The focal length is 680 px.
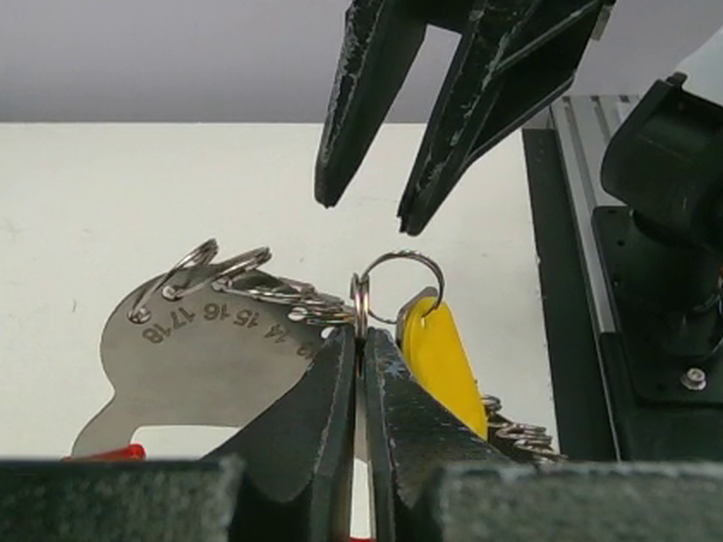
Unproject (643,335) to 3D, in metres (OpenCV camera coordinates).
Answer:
(0.182, 0.042, 0.433)

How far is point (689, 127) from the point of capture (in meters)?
0.373

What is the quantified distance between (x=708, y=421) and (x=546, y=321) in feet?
0.391

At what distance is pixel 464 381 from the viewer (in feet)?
0.499

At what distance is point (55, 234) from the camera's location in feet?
1.872

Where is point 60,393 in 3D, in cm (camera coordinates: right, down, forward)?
(-19.5, 7.9, 43.6)

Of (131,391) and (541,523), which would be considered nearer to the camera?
(541,523)

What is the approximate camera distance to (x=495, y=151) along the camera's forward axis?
24.97 inches

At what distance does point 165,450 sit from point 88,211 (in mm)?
279

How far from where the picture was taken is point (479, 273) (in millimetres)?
505

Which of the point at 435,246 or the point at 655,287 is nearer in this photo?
the point at 655,287

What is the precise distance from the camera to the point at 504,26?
13.6 centimetres

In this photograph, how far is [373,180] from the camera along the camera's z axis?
1.985ft

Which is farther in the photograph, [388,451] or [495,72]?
[495,72]

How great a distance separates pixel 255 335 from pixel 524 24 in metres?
0.085

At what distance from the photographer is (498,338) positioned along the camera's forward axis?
454 millimetres

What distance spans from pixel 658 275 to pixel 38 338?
0.424 m
